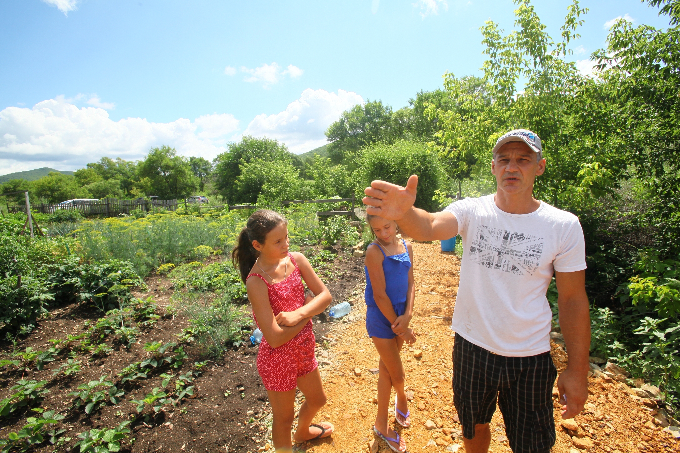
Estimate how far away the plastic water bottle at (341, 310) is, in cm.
437.5
